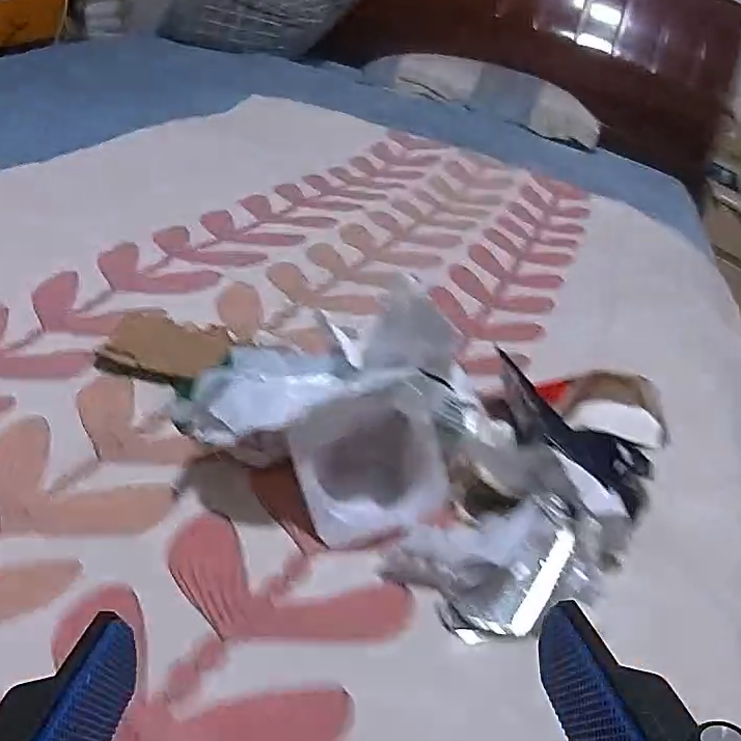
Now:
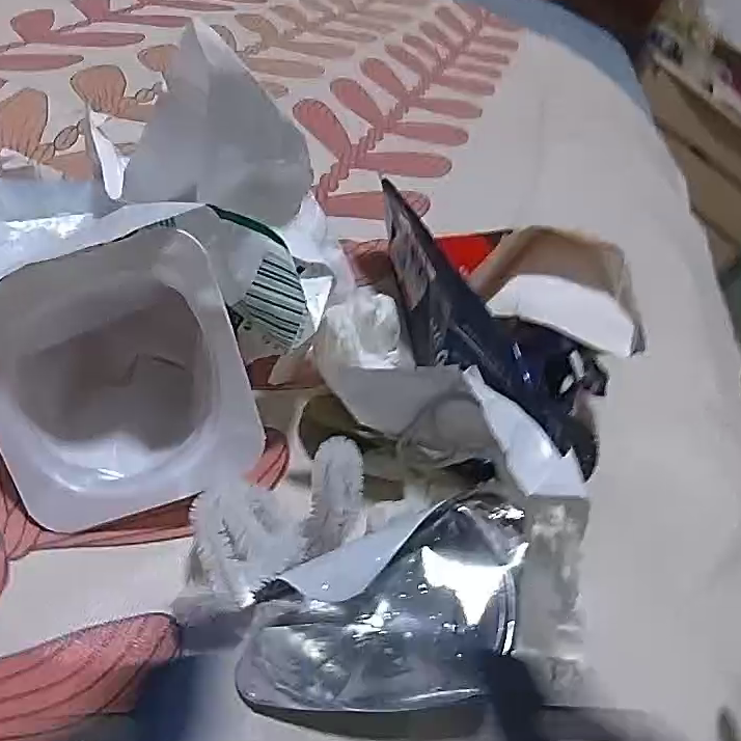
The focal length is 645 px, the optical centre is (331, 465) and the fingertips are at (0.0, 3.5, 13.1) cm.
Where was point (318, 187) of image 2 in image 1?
[456, 355]
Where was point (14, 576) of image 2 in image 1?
[313, 565]
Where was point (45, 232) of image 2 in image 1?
[311, 384]
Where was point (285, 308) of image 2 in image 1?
[457, 425]
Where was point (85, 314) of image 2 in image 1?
[349, 427]
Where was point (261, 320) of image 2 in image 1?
[448, 430]
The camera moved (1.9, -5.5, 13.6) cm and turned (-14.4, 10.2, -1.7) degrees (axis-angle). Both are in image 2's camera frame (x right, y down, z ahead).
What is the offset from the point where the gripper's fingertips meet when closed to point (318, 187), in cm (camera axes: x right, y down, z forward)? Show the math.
Match in image 1: (456, 355)
Lens distortion: too large to triangulate
Depth ≈ 30.9 cm
Right of the camera ≈ -0.7 cm
Down from the camera ≈ -14.3 cm
Offset = (right, down, depth) - fingertips = (-0.7, -14.3, 30.9) - (0.0, 3.5, 13.1) = (-0.7, -17.8, 17.8) cm
If I closed now, would that point be between the fingertips? no
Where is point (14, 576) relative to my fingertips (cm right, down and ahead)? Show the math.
Match in image 1: (313, 565)
Lens distortion: too large to triangulate
Depth ≈ 14.3 cm
Right of the camera ≈ -7.8 cm
Down from the camera ≈ 2.7 cm
Offset = (right, down, depth) - fingertips = (-7.8, 2.7, 14.3) - (0.0, 3.5, 13.1) = (-7.8, -0.8, 1.2) cm
If I closed now, would that point be between the fingertips? no
